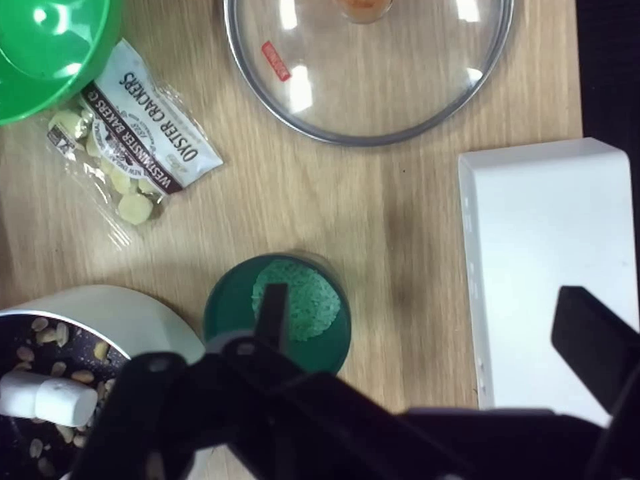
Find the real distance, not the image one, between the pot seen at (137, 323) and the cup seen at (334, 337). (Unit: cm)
11.5
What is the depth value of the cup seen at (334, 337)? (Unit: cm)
30.0
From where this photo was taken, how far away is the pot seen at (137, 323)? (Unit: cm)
28.5
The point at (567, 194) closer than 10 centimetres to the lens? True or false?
false
